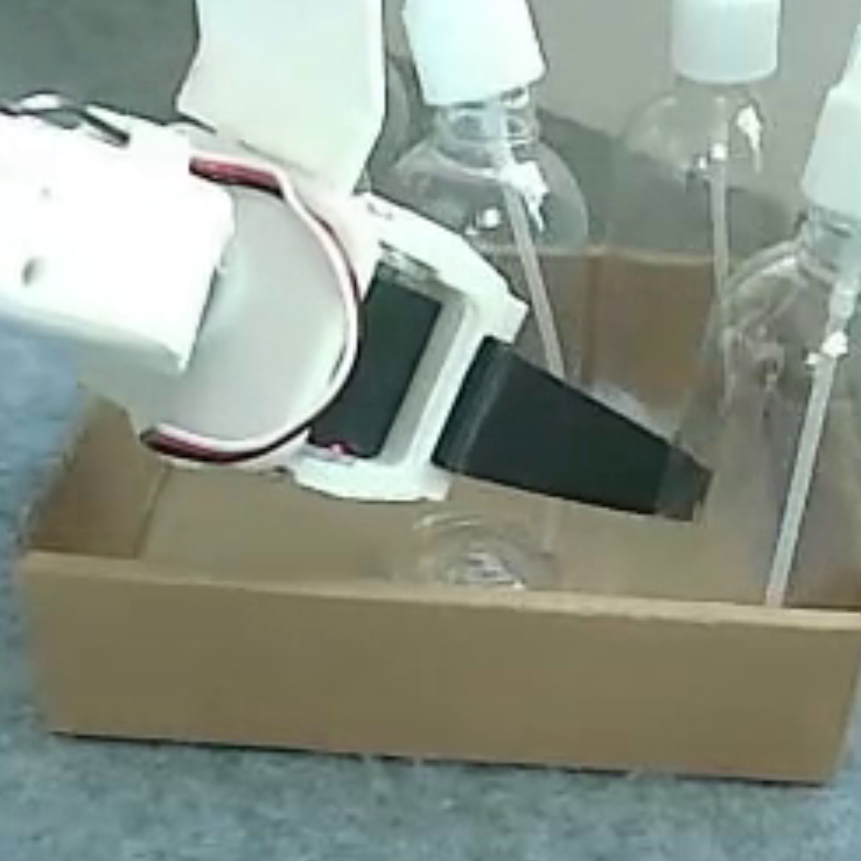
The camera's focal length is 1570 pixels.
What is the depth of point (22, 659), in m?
0.316
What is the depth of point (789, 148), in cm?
52.8
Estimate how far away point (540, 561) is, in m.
0.354
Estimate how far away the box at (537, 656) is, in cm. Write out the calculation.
True span ≈ 15.0 cm
Edge pixels: (23, 560), (852, 716)
Span in the image = sqrt((852 - 23)^2 + (716 - 560)^2) = 844 px
Distance from the camera = focal length * true span / span in the image = 1570 * 15.0 / 844 = 27.9 cm
